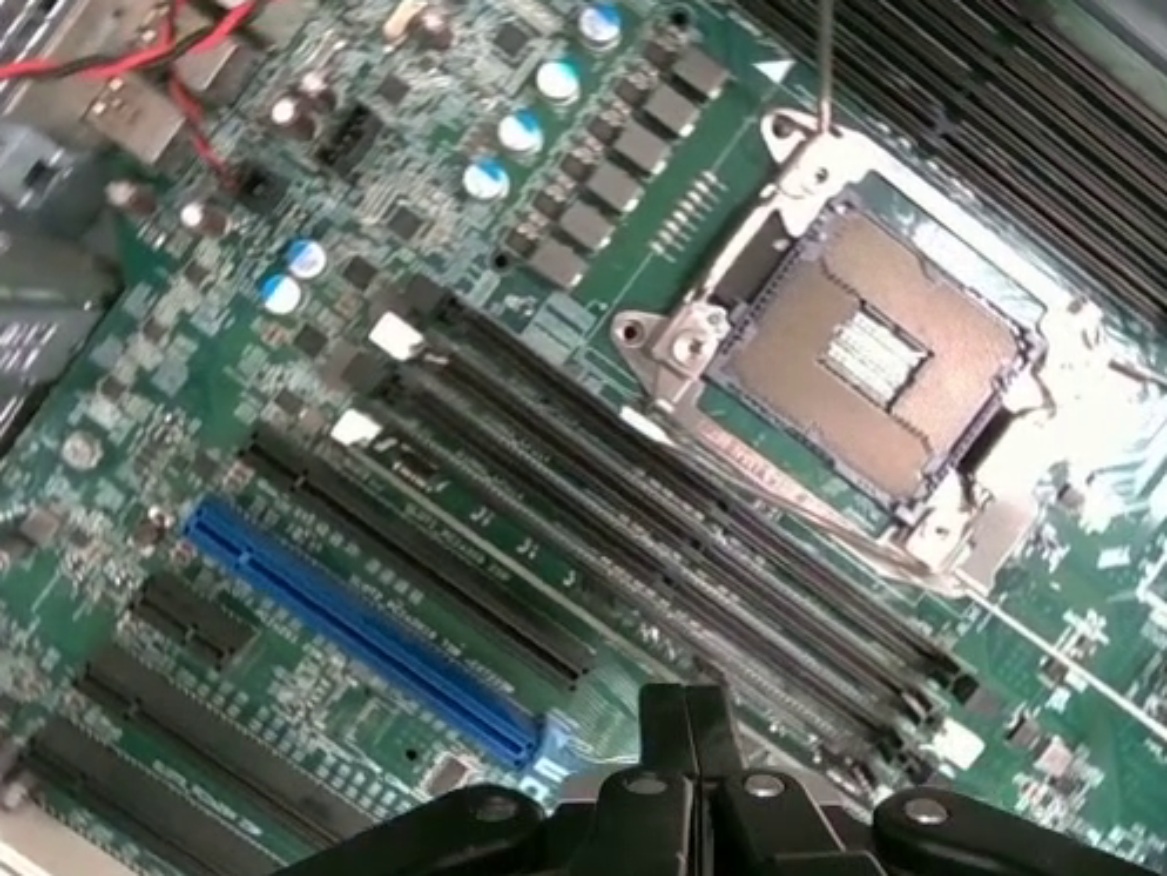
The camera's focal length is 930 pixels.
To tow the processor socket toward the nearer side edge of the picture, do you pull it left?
No

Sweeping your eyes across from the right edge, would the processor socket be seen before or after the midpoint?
Before

